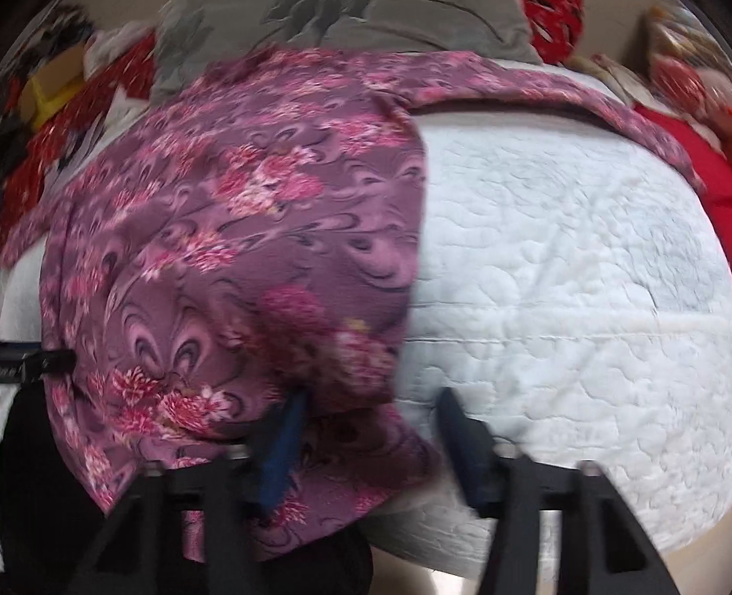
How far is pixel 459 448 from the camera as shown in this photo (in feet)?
0.269

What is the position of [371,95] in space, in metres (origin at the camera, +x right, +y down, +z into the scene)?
(0.005, -0.166, 0.208)

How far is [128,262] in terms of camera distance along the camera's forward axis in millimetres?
149

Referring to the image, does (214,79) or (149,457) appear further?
(214,79)

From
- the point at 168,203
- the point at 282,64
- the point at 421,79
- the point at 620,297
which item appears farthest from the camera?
the point at 282,64

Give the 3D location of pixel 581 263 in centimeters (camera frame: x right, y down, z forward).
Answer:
(11.3, -2.0, 12.9)

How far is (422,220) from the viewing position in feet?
0.480

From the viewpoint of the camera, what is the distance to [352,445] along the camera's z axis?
0.114m

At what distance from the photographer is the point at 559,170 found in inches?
6.39

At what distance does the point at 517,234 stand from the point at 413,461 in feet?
0.400

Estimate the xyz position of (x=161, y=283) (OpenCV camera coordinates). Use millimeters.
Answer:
(-97, -8, 119)

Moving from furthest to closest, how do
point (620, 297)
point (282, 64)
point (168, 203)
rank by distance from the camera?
point (282, 64) → point (168, 203) → point (620, 297)

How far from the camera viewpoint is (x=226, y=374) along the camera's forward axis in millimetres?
108

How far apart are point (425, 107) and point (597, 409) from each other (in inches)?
9.60

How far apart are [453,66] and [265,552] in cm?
39.6

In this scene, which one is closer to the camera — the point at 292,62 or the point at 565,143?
the point at 565,143

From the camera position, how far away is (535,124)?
195 millimetres

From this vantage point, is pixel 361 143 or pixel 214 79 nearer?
pixel 361 143

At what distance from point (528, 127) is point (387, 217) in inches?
6.57

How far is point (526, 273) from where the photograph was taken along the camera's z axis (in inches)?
5.20

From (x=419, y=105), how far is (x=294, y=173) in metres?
0.112

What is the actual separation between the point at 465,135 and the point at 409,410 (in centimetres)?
18.7

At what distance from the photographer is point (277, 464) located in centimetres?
7.4
